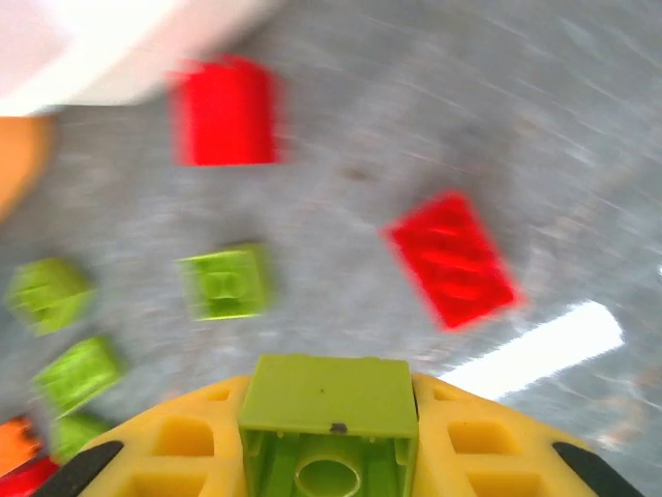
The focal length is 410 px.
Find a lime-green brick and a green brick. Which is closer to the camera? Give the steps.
Lime-green brick: pixel (226, 280), depth ~ 19.1 cm
Green brick: pixel (329, 425), depth ~ 7.2 cm
Comparison: 7.2 < 19.1
Closer to the camera: green brick
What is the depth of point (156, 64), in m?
0.160
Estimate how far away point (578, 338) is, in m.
0.166
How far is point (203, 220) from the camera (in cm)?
21.3
